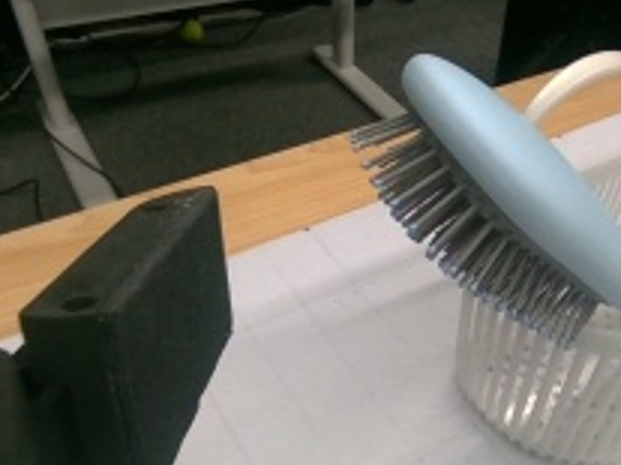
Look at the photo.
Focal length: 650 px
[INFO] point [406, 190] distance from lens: 0.166 m
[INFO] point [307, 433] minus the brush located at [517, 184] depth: 0.131 m
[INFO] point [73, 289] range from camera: 0.082 m
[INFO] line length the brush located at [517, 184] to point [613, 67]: 0.116 m
